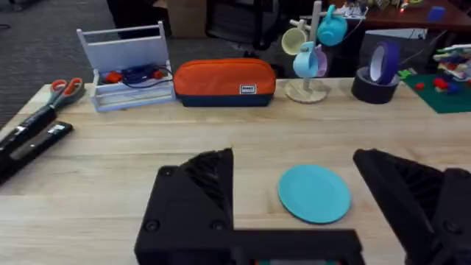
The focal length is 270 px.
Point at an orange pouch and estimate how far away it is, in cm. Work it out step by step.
Pixel: (224, 79)
Opposite edges: (174, 82), (275, 82)
Span in the image = 275 - 174 = 101 px
Physical span ≈ 23.2 cm
Depth = focal length · physical span / span in the image = 270 · 23.2 / 101 = 62.0 cm
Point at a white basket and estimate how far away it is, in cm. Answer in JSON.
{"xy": [126, 66], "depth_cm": 68.3}
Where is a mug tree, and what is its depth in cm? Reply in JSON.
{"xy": [313, 33], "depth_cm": 56.4}
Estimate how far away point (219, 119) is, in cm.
59.5
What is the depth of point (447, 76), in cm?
65.8
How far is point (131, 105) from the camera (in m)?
0.64
